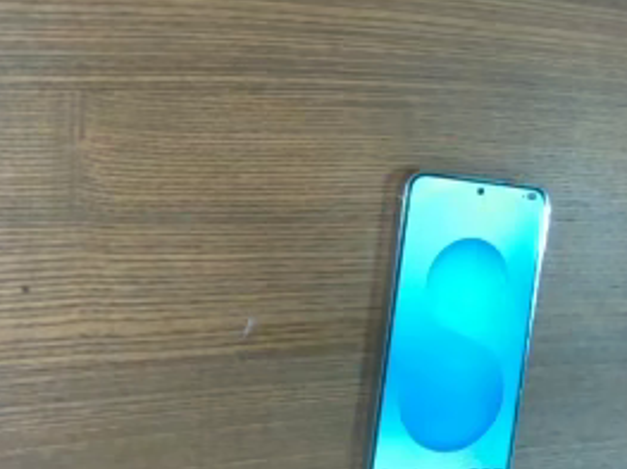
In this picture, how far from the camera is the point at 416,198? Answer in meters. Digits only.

0.32

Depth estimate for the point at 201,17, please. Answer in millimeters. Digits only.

296

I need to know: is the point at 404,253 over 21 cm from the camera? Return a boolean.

true

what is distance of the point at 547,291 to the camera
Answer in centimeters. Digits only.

36

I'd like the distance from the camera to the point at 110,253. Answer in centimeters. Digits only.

30

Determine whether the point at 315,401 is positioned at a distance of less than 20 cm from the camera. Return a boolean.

false

